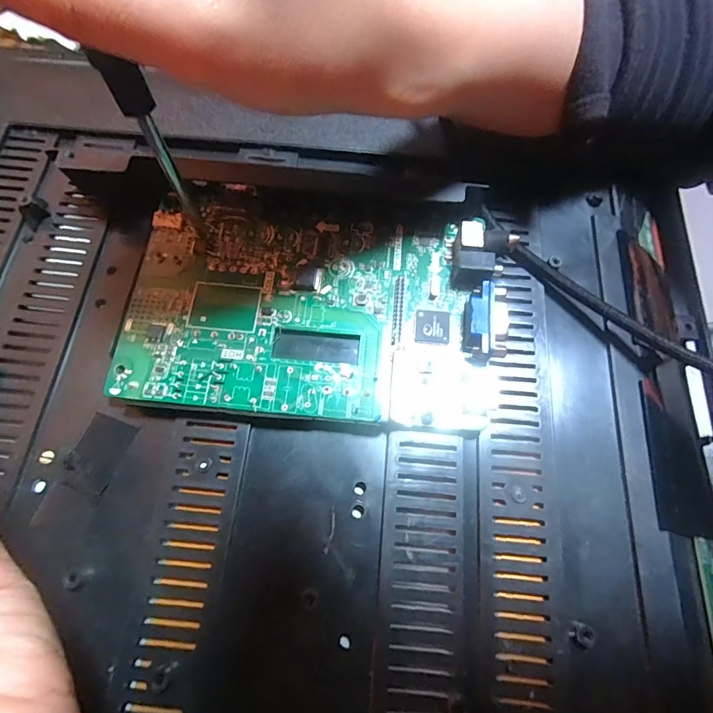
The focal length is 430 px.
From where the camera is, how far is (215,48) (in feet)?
0.320

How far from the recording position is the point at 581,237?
20.4 cm

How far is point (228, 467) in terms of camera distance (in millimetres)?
162

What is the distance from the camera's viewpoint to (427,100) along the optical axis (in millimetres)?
137

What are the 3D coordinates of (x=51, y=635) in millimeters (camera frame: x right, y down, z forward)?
(-79, 72, 112)

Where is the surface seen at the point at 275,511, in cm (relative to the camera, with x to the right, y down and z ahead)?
(-3.0, 5.7, 15.9)

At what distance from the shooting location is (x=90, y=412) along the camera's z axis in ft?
0.554

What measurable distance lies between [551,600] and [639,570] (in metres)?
0.034

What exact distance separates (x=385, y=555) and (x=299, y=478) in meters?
0.042

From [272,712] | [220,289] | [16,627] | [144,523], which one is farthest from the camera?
[220,289]

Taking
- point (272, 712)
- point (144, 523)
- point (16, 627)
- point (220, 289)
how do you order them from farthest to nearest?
point (220, 289) → point (144, 523) → point (272, 712) → point (16, 627)

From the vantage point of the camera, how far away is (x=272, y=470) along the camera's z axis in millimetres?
164

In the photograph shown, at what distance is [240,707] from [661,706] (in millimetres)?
135

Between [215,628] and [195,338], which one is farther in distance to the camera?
[195,338]

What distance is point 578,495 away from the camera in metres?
0.162

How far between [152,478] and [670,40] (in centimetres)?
25.4

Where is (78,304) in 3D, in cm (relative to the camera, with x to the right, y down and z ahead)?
(-12.1, -2.3, 18.8)

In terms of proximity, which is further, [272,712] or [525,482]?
[525,482]

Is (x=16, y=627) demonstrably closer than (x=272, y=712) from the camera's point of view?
Yes

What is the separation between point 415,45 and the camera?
4.84 inches

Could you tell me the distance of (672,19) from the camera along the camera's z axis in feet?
0.531

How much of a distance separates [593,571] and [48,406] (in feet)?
0.704

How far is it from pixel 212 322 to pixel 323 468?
2.91 inches
